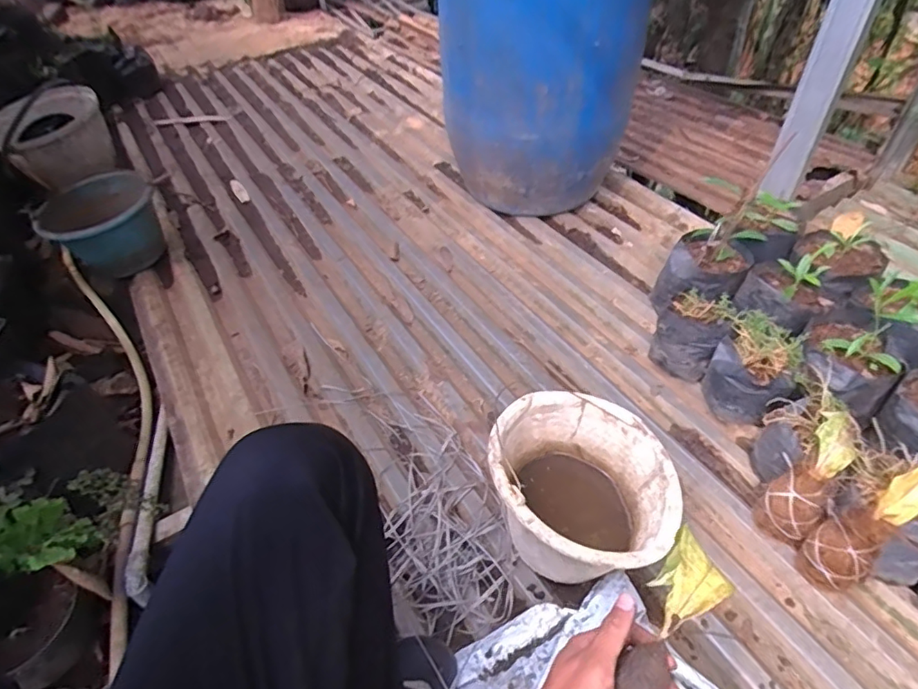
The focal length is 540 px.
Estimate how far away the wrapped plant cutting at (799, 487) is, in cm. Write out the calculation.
Edges: (855, 421), (766, 534)
Actual span ≈ 20.2 cm
Span in the image = √((855 − 766)² + (534 − 421)²) = 144 px
Distance from the camera = focal length × actual span ÷ span in the image = 540 × 20.2 ÷ 144 = 75.8 cm
